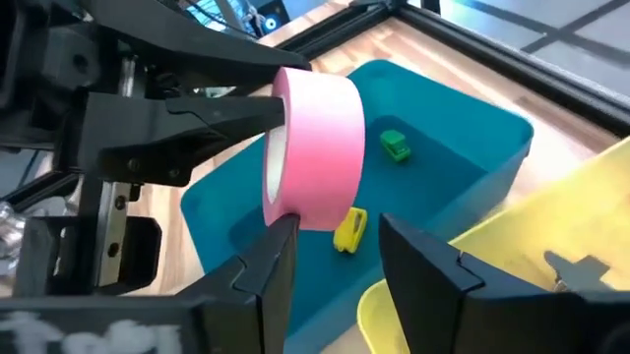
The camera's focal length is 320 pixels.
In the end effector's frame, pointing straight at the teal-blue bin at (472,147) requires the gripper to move down.
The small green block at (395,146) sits 9.3 inches from the gripper's fingertips.
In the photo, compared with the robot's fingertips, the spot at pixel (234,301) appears lower.
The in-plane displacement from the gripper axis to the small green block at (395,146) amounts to 2.9 inches to the right and 1.2 inches down.
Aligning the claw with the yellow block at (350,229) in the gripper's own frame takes 0.9 inches to the right and 3.5 inches down.
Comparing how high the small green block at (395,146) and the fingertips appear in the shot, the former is higher.
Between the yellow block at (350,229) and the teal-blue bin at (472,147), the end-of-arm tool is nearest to the yellow block.
